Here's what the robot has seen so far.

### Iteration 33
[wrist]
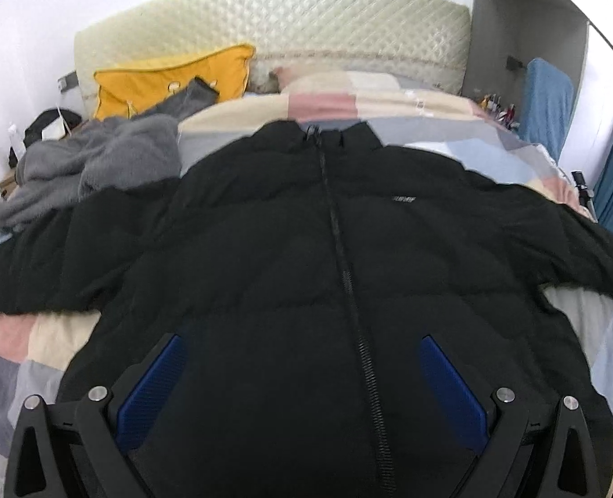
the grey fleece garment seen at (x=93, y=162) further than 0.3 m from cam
Yep.

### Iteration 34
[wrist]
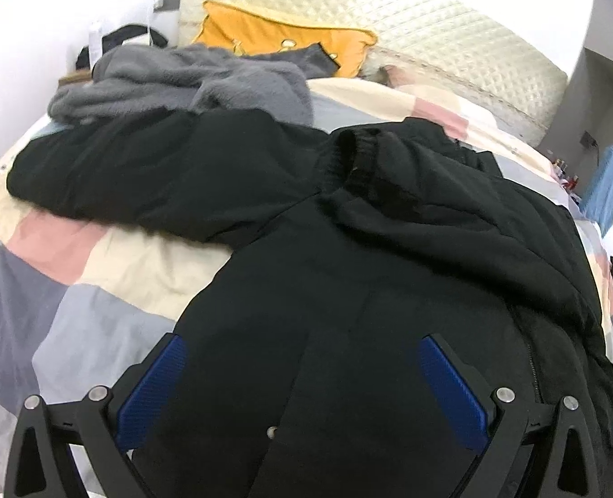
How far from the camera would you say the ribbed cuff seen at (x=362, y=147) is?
From the lens, the ribbed cuff seen at (x=362, y=147) is about 0.24 m away.

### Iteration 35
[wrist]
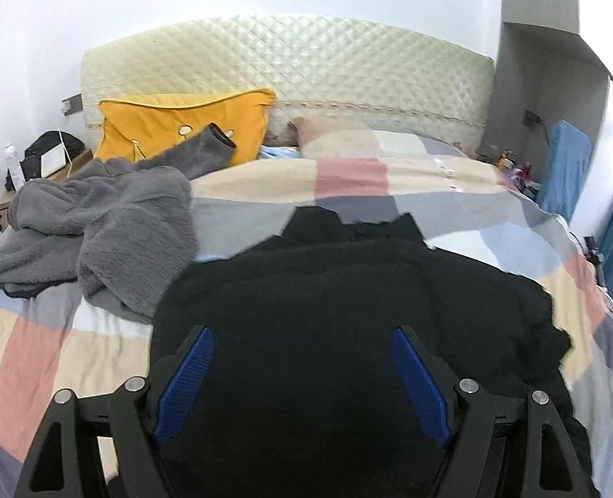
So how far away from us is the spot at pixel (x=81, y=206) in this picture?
From where the picture was taken, the spot at pixel (x=81, y=206) is about 0.44 m away.

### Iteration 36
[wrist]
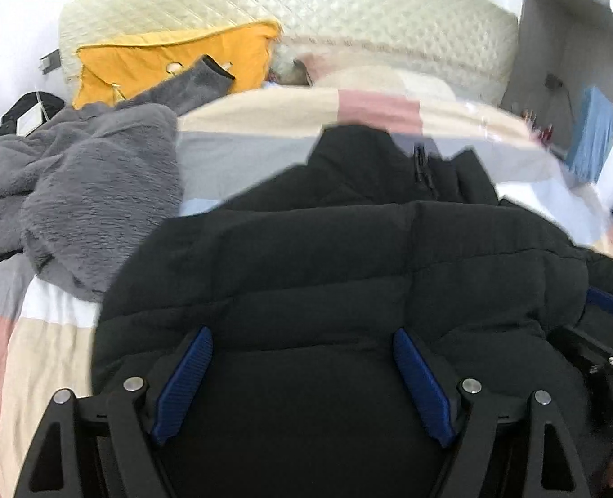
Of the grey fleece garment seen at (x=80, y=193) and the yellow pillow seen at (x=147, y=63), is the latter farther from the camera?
Yep.
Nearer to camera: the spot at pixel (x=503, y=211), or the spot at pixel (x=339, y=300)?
Of the spot at pixel (x=503, y=211) and the spot at pixel (x=339, y=300), the shallower in depth is the spot at pixel (x=339, y=300).
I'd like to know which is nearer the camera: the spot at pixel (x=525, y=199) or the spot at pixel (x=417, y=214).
Of the two, the spot at pixel (x=525, y=199) and the spot at pixel (x=417, y=214), the one nearest the camera is the spot at pixel (x=417, y=214).

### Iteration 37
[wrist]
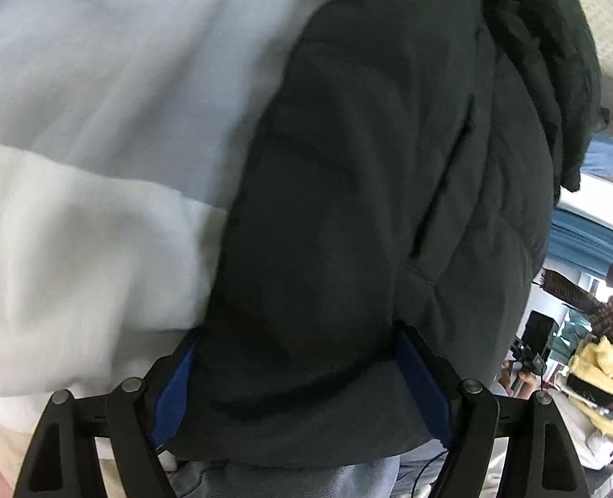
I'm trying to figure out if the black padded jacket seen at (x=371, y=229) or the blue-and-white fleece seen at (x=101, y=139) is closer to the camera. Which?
From the camera's viewpoint, the closer of the black padded jacket seen at (x=371, y=229) and the blue-and-white fleece seen at (x=101, y=139) is the blue-and-white fleece.
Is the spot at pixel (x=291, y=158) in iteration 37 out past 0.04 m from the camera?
Yep.

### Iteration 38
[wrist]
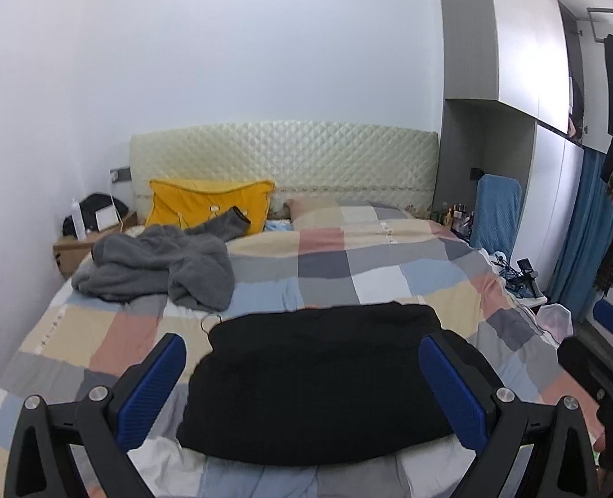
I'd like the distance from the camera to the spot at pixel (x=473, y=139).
The range from the camera to the spot at pixel (x=473, y=139) is 1.40 m.
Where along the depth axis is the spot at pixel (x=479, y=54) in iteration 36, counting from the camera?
The distance between the lens and the spot at pixel (x=479, y=54) in iteration 36 is 0.69 m.
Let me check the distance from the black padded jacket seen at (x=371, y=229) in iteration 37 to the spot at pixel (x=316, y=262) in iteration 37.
From the black padded jacket seen at (x=371, y=229) in iteration 37 to the spot at pixel (x=316, y=262) in iteration 37 it is 0.02 m.
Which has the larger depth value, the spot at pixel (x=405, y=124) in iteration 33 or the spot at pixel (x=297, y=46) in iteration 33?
Checking the spot at pixel (x=405, y=124) in iteration 33 against the spot at pixel (x=297, y=46) in iteration 33, the farther from the camera turns out to be the spot at pixel (x=297, y=46) in iteration 33.
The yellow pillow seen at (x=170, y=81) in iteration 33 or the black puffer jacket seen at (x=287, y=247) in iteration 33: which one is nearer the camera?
Of the yellow pillow seen at (x=170, y=81) in iteration 33 and the black puffer jacket seen at (x=287, y=247) in iteration 33, the lower depth value goes to the black puffer jacket.
